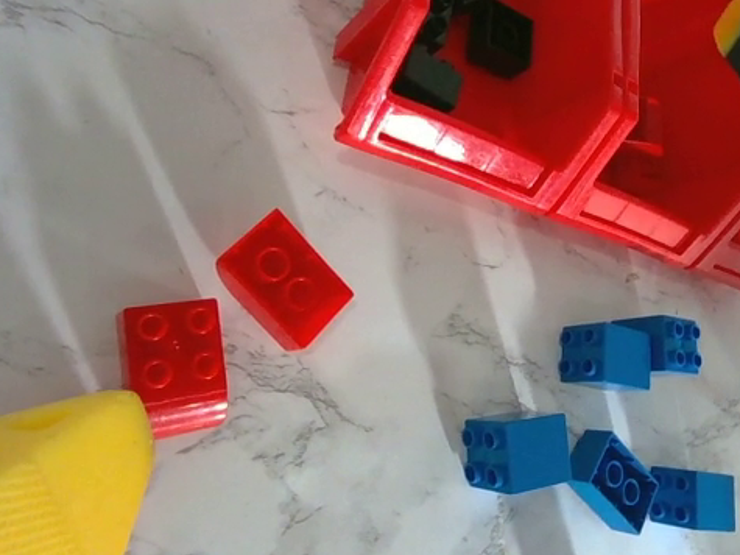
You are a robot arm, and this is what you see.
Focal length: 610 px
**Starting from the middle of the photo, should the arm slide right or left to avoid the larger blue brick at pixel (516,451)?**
left

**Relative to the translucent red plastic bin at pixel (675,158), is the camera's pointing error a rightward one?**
no

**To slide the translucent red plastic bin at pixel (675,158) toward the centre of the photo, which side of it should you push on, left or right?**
right

